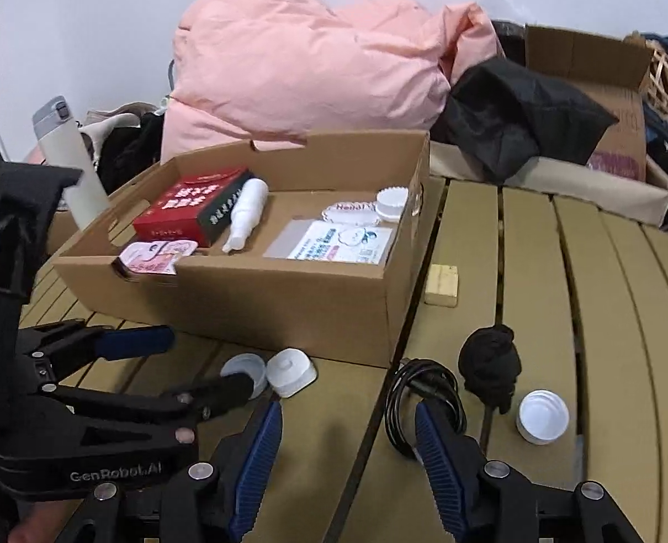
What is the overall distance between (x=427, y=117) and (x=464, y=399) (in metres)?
0.330

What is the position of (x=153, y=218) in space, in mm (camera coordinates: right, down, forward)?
(-190, -61, 321)

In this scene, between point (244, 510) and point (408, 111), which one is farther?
point (408, 111)

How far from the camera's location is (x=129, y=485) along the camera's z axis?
8.3 cm

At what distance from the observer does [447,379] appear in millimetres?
157

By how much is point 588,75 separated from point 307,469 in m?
0.577

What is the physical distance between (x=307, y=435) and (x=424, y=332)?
0.094 m

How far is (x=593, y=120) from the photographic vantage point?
25.8cm

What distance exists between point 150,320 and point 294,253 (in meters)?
0.135

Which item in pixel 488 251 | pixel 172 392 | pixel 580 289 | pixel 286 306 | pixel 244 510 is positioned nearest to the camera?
pixel 244 510

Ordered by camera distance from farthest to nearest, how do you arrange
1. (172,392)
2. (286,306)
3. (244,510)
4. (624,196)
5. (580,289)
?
(624,196), (580,289), (286,306), (172,392), (244,510)

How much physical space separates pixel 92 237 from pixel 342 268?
0.293 metres

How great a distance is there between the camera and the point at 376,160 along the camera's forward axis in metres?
0.316

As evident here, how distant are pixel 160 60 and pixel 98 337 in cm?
116.6

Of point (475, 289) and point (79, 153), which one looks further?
point (79, 153)

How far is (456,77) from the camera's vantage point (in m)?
0.363

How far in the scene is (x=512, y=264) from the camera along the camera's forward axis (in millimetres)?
236

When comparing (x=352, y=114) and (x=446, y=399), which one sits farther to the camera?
(x=352, y=114)

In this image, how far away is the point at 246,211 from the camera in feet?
1.011

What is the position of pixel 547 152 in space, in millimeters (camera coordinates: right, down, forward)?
(238, -145, 315)

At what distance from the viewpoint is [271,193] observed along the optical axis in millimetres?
375

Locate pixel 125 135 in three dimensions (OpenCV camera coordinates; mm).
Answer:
(-458, -315, 606)

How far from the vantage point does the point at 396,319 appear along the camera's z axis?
0.579ft
